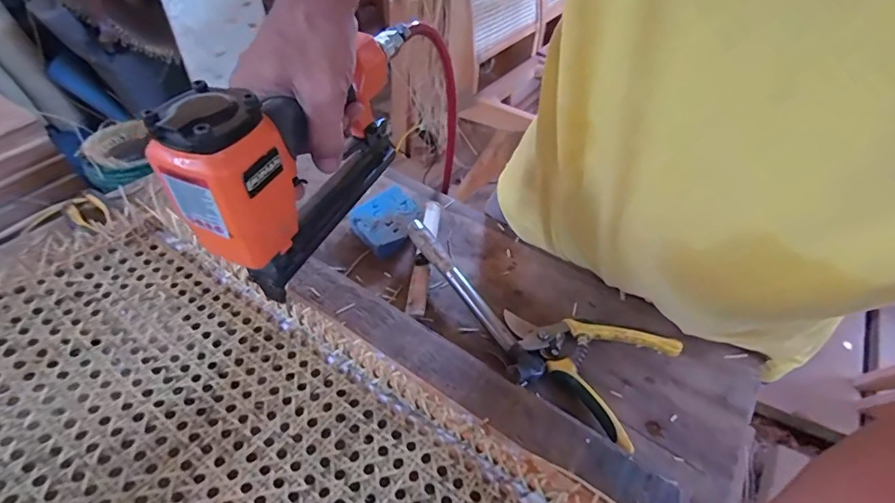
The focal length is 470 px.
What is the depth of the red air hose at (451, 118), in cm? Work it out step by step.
Opposite edges: (413, 23), (448, 193)
Real span parallel to the image plane ≈ 22.3 cm
Apparent span = √((448 − 413)² + (193 − 23)²) = 174 px
Depth = focal length × real span / apparent span = 470 × 22.3 / 174 = 60.2 cm
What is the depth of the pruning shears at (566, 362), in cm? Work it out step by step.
Opposite edges: (505, 310), (633, 452)
Real span parallel to the image plane ≈ 20.0 cm
Apparent span = √((633 − 505)² + (452 − 310)²) = 191 px
Depth = focal length × real span / apparent span = 470 × 20.0 / 191 = 49.2 cm
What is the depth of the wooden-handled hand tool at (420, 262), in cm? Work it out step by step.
Opposite edges: (433, 201), (413, 317)
Real span parallel to the image plane ≈ 14.7 cm
Apparent span = √((433 − 413)² + (317 − 201)²) = 118 px
Depth = focal length × real span / apparent span = 470 × 14.7 / 118 = 58.6 cm
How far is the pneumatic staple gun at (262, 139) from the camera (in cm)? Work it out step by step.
Opposite edges: (405, 25), (269, 298)
Real span parallel to the image plane ≈ 24.3 cm
Apparent span = √((405 − 269)² + (298 − 25)²) = 305 px
Depth = focal length × real span / apparent span = 470 × 24.3 / 305 = 37.4 cm
